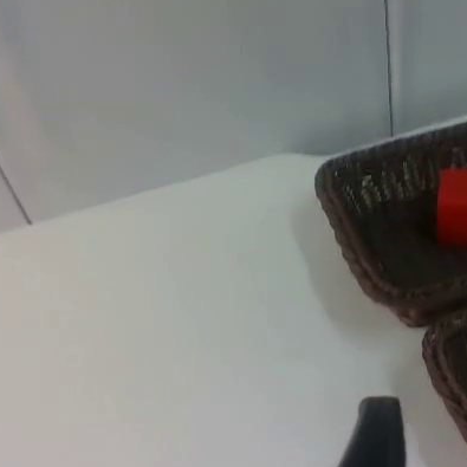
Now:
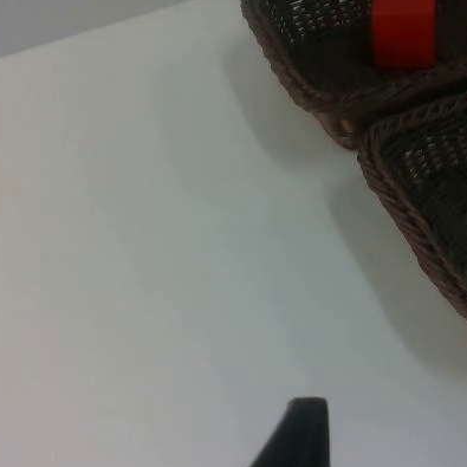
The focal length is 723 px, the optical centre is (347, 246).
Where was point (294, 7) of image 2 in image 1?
[363, 182]
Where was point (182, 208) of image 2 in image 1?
[252, 380]
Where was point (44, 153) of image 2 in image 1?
[126, 313]
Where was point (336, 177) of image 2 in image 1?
[398, 356]
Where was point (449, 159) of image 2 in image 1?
out of view
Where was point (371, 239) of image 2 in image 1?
[432, 427]
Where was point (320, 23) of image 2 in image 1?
[387, 195]
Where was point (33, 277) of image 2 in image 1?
[111, 447]
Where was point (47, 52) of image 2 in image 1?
[132, 206]
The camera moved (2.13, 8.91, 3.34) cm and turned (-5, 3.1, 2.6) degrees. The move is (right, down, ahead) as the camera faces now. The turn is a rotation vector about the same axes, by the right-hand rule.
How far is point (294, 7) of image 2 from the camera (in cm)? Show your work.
Same point in image 1: (363, 182)
Lens distortion: small
Without the rotation = (363, 182) rotated by (5, -3.1, -2.6) degrees = (319, 118)
Shift in y = 118 - 7 = 111 px
Pixels from centre = 118 - 246 = -128 px
Depth = (focal length * move down - pixels from centre * move ahead) / shift = (723 * 8.91 - (-128) * 3.34) / 111 = (6441.93 - (-427.52)) / 111 = 6869.45 / 111 = 61.9 cm
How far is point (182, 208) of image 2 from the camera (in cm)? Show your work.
Same point in image 1: (252, 380)
Lens distortion: small
Without the rotation = (252, 380) rotated by (5, -3.1, -2.6) degrees = (218, 321)
Shift in y = 321 - 208 = 113 px
Pixels from centre = 321 - 246 = 75 px
Depth = (focal length * move down - pixels from centre * move ahead) / shift = (723 * 8.91 - 75 * 3.34) / 113 = (6441.93 - 250.5) / 113 = 6191.43 / 113 = 54.8 cm
